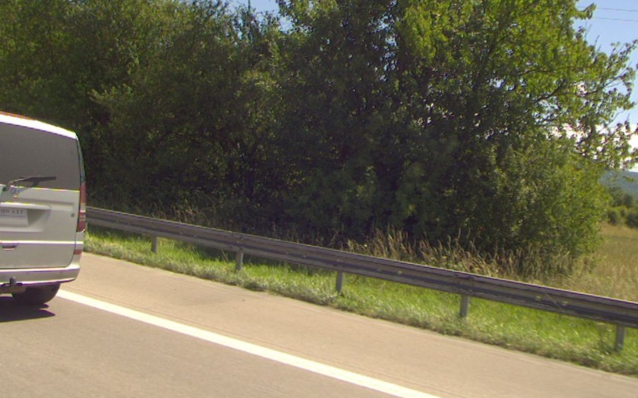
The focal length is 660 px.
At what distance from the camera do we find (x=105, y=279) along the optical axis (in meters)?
5.57

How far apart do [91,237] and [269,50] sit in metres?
15.5

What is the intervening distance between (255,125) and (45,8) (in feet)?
25.3

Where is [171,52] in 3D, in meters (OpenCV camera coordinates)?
(-4.03, -3.87, 18.04)

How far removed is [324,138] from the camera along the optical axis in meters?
16.8

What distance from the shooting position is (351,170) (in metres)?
15.7

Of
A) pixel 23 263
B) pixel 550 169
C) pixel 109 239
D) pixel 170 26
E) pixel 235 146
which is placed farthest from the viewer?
pixel 235 146

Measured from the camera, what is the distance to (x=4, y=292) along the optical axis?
4.78m

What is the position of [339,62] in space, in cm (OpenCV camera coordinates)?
(51, -317, 1591)

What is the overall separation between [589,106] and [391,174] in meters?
6.40

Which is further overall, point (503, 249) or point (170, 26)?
point (170, 26)

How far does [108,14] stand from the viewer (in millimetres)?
21331

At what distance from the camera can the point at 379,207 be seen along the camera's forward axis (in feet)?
52.1

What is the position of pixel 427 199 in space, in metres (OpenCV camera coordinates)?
(2.45, 0.02, 14.79)

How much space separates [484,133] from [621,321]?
799cm

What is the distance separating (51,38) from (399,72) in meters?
12.4

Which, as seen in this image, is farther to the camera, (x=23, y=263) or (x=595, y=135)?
(x=595, y=135)

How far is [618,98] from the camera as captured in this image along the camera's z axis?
57.5 ft

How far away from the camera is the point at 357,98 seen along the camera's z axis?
17.1 metres

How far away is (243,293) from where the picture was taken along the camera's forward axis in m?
9.80

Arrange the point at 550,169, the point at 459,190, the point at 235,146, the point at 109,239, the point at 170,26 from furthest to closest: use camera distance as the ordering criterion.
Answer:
the point at 235,146 > the point at 170,26 > the point at 459,190 > the point at 550,169 > the point at 109,239

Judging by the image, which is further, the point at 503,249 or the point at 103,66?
the point at 103,66

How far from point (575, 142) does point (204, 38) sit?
10.5 meters
